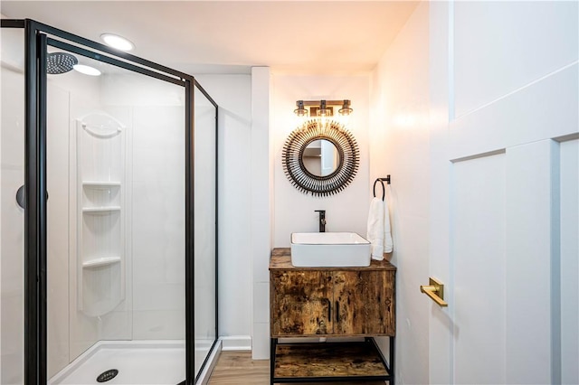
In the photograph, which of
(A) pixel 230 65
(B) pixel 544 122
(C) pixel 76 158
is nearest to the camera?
(B) pixel 544 122

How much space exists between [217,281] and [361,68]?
2.02 meters

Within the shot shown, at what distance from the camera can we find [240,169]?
220 cm

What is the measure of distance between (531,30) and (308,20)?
115cm

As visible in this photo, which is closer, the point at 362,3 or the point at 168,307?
the point at 362,3

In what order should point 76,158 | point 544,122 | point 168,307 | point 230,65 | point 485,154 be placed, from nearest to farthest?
1. point 544,122
2. point 485,154
3. point 76,158
4. point 168,307
5. point 230,65

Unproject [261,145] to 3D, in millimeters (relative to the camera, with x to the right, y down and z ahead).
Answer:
(-207, -357, 2008)

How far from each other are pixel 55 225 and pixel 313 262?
4.20 feet

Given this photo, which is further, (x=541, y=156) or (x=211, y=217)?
(x=211, y=217)

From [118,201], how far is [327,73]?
173 centimetres

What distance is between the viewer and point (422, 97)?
1.26 meters

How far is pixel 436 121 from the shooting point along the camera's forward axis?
0.85 metres

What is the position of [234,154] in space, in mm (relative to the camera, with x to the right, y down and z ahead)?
(-450, -309, 2197)

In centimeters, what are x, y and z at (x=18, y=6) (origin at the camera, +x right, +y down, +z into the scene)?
(-137, -94, 136)

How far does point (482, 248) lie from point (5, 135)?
1.75m

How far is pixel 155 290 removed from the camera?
1.66 metres

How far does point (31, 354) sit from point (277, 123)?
1.87 m

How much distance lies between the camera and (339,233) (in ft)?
6.81

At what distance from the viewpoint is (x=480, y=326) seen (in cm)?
64

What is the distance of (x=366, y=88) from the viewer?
2156 mm

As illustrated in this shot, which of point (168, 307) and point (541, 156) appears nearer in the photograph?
point (541, 156)

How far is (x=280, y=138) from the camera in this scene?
2.15m

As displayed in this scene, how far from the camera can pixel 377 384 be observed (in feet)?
5.80
